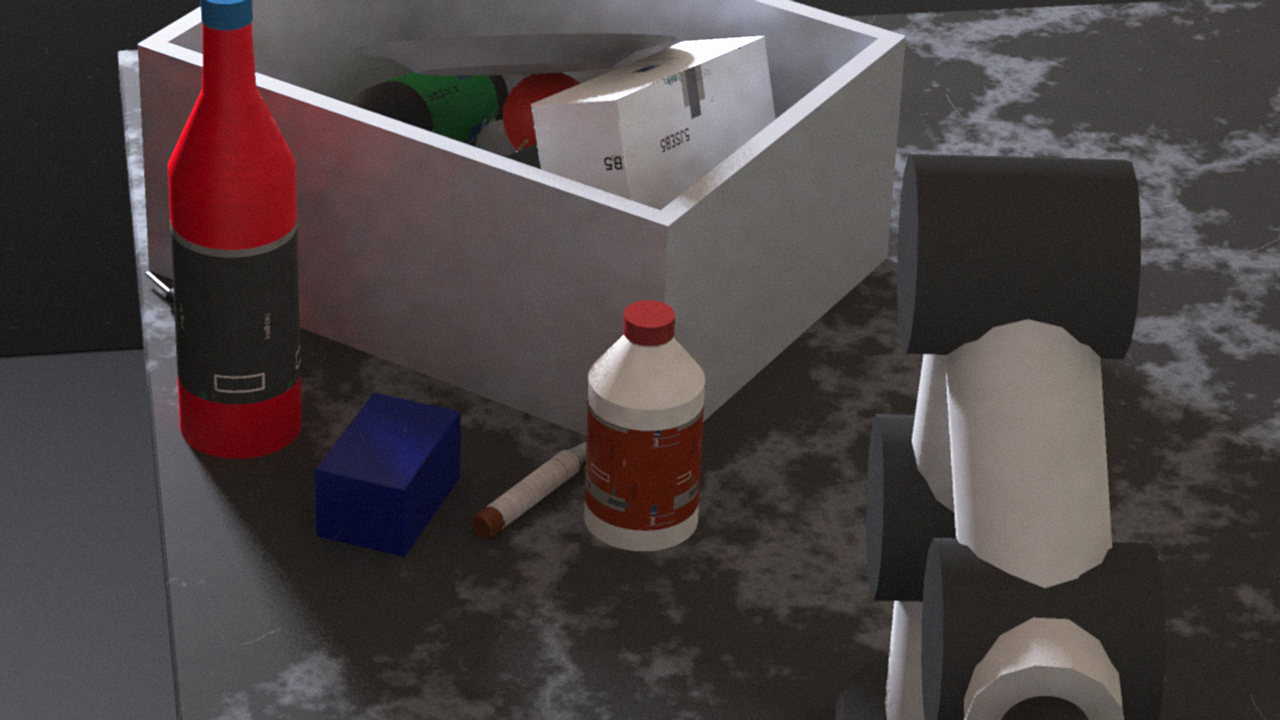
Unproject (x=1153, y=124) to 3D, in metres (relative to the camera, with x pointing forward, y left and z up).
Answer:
(2.534, -0.377, 0.173)

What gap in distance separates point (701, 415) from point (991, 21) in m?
0.729

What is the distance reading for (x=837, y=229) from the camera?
227.2 cm

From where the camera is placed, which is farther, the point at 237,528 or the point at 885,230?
the point at 885,230

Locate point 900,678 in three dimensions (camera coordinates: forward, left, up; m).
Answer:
(1.853, -0.140, -0.171)

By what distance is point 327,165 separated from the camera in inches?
85.85

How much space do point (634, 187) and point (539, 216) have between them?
0.220ft

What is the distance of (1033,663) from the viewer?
63.25 inches

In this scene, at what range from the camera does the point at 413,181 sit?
214.7cm

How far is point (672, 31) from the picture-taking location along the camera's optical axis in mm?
2355

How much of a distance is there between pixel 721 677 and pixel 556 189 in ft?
1.061

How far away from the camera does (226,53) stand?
6.581 ft

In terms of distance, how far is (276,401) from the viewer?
2121mm

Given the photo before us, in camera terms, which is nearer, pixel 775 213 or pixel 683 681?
pixel 683 681

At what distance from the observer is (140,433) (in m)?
3.646

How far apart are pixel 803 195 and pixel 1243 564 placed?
36.9 cm

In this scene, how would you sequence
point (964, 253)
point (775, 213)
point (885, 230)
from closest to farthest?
point (964, 253), point (775, 213), point (885, 230)
